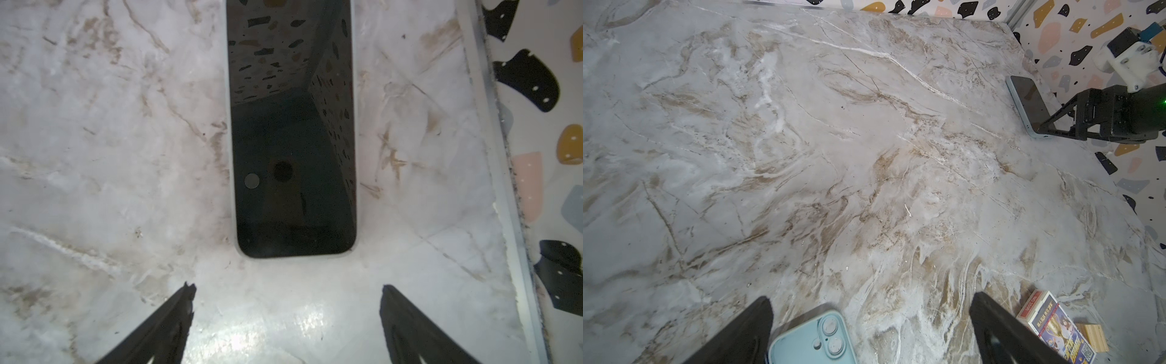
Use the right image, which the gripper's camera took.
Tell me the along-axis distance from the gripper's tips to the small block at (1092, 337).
101 millimeters.

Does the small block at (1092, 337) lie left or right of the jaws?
Right.

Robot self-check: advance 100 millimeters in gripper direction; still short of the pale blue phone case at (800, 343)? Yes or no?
No.

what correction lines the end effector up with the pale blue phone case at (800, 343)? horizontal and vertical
69 millimeters left, 133 millimeters down.

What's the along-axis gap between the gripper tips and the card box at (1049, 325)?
98 millimeters.

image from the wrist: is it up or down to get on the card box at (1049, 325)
Down.

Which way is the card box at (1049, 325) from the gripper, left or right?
Right.

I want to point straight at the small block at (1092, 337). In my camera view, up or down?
Down.

